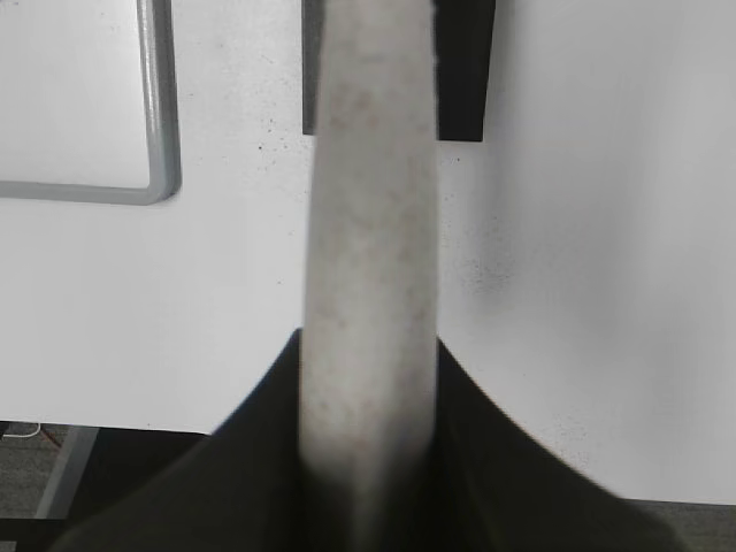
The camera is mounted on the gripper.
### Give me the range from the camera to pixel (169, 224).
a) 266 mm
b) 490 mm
a

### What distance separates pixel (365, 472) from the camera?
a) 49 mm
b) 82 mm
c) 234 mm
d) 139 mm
b

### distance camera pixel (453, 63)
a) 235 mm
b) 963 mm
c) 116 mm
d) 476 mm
a

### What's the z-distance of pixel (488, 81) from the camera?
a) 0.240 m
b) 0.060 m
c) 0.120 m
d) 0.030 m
a

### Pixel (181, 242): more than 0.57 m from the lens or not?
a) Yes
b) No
b

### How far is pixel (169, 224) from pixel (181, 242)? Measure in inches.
0.4 in

